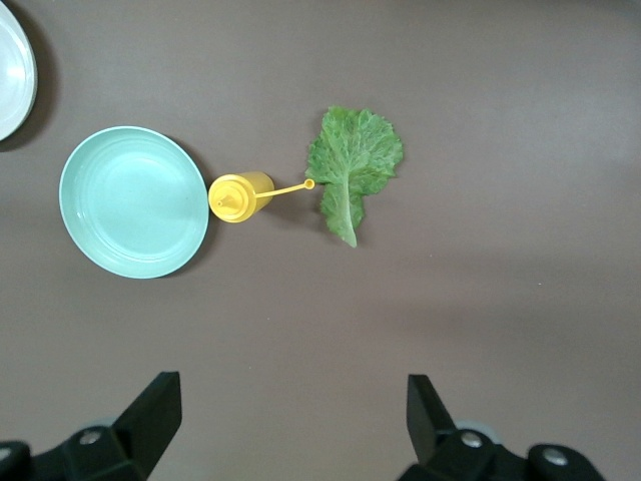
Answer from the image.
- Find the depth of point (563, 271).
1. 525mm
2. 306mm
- 1
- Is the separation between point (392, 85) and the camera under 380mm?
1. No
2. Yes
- 1
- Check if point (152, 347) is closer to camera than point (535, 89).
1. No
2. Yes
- 1
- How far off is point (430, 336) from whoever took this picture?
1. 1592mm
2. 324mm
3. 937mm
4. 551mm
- 4
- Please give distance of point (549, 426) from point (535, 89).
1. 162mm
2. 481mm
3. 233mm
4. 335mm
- 2
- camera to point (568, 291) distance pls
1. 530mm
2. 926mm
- 1
